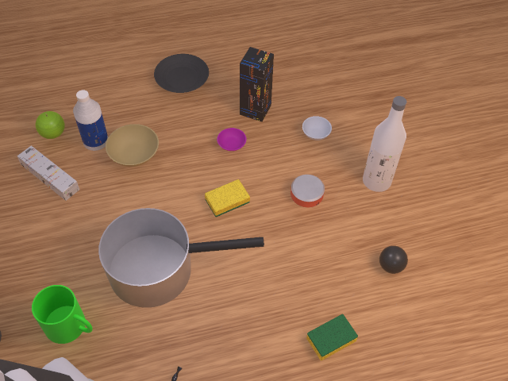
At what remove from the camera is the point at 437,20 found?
206.2cm

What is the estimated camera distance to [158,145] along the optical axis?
1.700m

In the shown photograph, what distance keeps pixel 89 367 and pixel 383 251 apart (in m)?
0.711

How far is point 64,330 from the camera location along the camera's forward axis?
1.378 m

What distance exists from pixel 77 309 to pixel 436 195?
0.928m

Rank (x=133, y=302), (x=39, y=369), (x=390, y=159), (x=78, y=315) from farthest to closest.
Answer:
1. (x=390, y=159)
2. (x=133, y=302)
3. (x=78, y=315)
4. (x=39, y=369)

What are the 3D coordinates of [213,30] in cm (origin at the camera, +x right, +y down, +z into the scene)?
(-12.7, -49.9, 201.9)

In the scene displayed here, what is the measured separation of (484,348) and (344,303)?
0.321m

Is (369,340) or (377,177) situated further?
(377,177)

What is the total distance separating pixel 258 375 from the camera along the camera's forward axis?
139.2cm

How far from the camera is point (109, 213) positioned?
5.332 ft

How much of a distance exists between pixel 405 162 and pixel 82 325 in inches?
36.13

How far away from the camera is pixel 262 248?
157.2 cm

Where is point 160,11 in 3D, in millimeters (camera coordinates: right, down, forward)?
(-298, -572, 2068)

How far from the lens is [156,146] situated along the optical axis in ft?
5.611

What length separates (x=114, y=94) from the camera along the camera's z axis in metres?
1.857

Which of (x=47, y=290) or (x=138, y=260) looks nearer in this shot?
(x=47, y=290)
